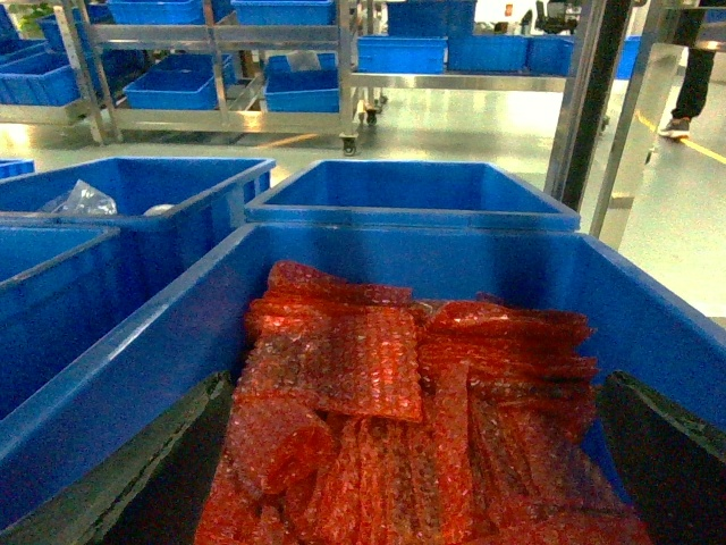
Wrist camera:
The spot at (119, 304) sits 466 mm from the camera.
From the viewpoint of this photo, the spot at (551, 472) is 291 mm away.
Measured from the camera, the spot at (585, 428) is 353 mm away.
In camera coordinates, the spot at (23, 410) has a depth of 187 mm.
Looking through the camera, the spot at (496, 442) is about 313 mm away.
